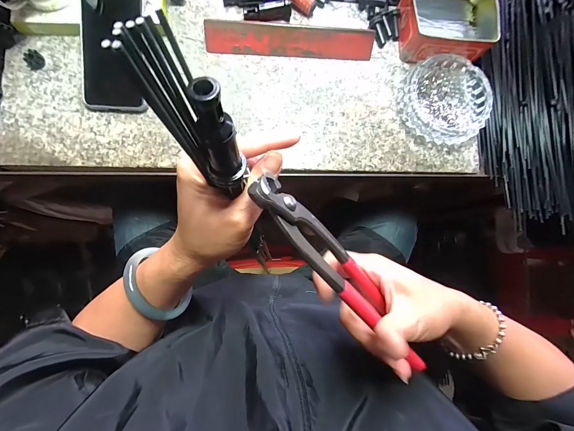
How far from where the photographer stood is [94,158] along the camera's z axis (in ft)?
1.089

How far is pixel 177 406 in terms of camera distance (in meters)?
0.186

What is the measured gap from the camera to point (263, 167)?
0.186 meters

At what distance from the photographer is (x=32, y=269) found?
3.081ft

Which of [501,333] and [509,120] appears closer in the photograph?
[501,333]

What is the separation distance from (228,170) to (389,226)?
42.0cm

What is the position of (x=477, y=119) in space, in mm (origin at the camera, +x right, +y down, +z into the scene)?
(265, -134, 371)

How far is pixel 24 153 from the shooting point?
1.064 feet

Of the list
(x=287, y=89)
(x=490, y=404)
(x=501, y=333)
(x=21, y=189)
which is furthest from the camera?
(x=21, y=189)

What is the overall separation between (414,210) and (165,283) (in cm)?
99.8

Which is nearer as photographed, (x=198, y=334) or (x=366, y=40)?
(x=198, y=334)

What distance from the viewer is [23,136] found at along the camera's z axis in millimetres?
326

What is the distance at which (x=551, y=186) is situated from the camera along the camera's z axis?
1.254ft

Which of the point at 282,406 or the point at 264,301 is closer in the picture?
the point at 282,406

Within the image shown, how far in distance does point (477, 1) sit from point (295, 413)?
57.8 centimetres

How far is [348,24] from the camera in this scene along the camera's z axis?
0.400 m

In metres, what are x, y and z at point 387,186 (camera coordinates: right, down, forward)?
(0.410, -0.118, 1.091)

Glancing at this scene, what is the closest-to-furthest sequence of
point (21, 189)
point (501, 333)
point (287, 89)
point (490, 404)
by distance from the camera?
point (501, 333) → point (490, 404) → point (287, 89) → point (21, 189)

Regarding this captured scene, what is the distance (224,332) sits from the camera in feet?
0.855

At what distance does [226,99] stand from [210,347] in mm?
300

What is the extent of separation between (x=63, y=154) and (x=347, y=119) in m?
0.369

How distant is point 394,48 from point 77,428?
53.0cm

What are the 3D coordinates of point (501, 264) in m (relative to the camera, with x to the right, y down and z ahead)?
(0.802, 0.183, 1.000)
